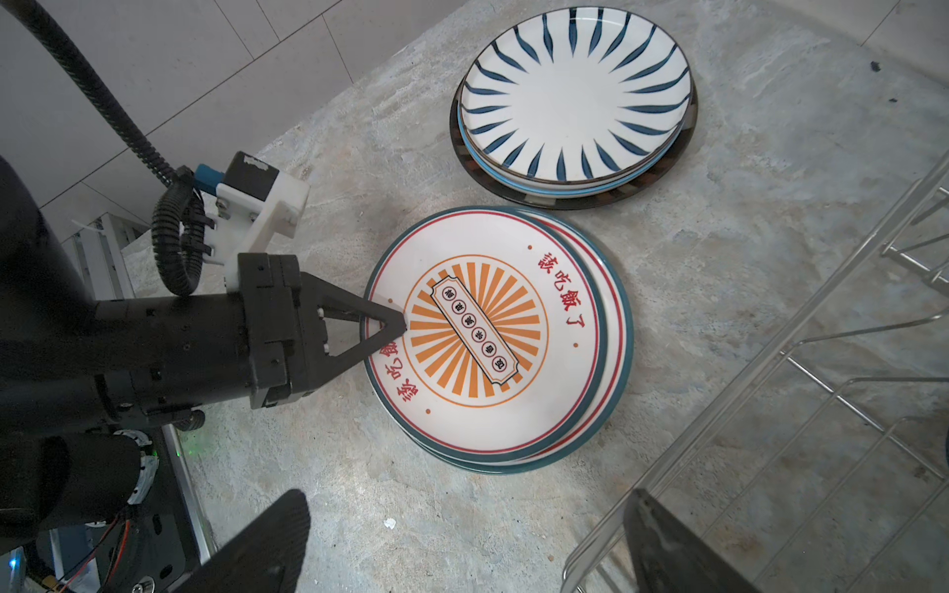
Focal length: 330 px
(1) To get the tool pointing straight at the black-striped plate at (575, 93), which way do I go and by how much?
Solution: Right by 11.7 cm; up by 12.5 cm.
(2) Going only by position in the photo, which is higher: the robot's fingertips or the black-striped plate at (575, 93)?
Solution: The black-striped plate at (575, 93).
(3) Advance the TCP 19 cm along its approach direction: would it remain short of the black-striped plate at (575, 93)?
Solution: Yes.
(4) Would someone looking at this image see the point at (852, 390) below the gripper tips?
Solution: No.
